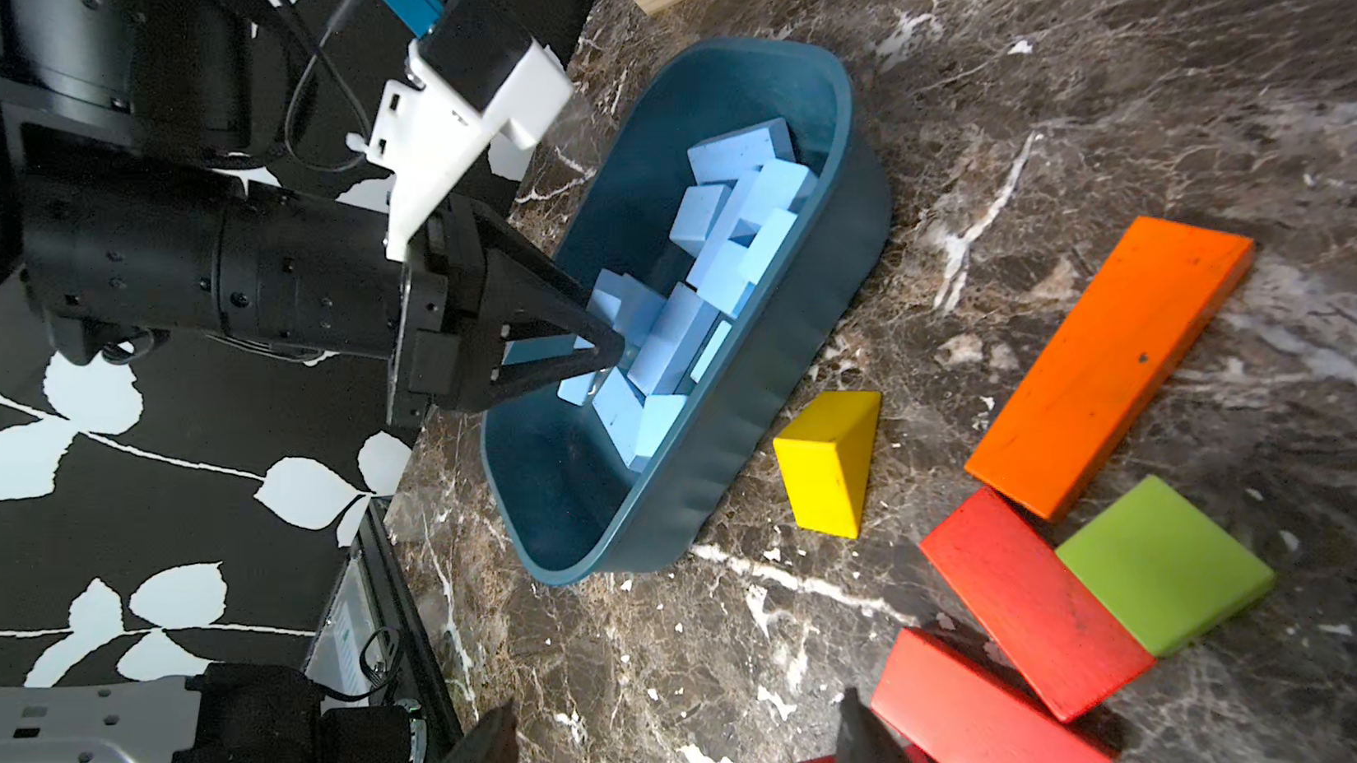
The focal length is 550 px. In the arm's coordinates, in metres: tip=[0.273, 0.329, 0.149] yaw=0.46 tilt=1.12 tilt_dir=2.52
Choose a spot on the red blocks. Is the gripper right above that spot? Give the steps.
Red blocks: pixel (996, 737)
Spot straight below the gripper: (936, 721)
Offset right in the picture ≈ 0.016 m
Offset up in the picture ≈ -0.004 m
Picture right, in the arm's axes = (cos(yaw), sin(yaw)) = (cos(0.46), sin(0.46)) = (0.896, 0.444)
Picture up, in the arm's axes = (-sin(yaw), cos(yaw)) = (-0.444, 0.896)
Move = offset right × picture right + offset up × picture up = 0.016 × (0.896, 0.444) + (-0.004) × (-0.444, 0.896) = (0.016, 0.004) m
New position = tip + move = (0.273, 0.329) + (0.016, 0.004) = (0.289, 0.333) m
Distance to move = √(0.016² + 0.004²) = 0.016 m
Lined up (within 0.02 m)? 0.016 < 0.02, so yes
